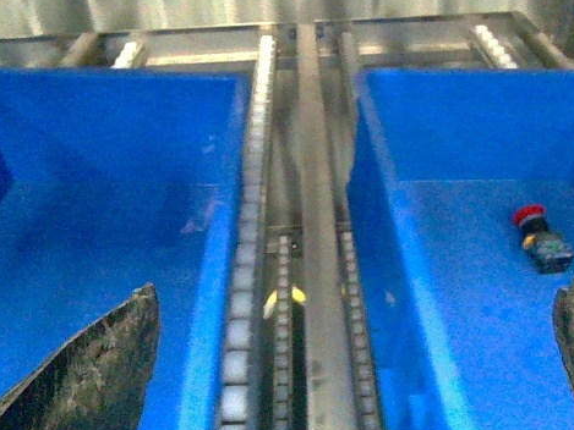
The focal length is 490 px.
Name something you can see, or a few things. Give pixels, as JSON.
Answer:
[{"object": "steel roller rack", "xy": [241, 301]}, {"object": "deep blue plastic box", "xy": [470, 130]}]

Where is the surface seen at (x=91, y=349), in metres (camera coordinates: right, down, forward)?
(-0.032, 0.022, 0.082)

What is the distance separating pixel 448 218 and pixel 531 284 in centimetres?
13.4

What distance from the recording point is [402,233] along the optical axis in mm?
398

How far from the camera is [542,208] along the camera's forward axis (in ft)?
1.96

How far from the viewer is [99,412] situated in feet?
0.27

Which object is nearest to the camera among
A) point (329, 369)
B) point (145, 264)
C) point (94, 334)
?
point (94, 334)

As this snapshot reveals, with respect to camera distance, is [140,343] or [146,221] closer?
[140,343]

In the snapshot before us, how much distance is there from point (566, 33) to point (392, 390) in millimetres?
798

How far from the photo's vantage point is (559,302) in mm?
95

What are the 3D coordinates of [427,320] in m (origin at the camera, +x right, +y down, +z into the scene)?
(0.093, 0.070, 0.321)

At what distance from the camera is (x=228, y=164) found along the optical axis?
1.771 feet

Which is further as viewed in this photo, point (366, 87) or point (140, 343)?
point (366, 87)

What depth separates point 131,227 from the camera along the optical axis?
0.64m

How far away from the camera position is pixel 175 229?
0.64 metres

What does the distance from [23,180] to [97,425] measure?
722 millimetres

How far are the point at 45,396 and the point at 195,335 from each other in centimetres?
29.1

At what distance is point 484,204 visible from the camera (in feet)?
2.12
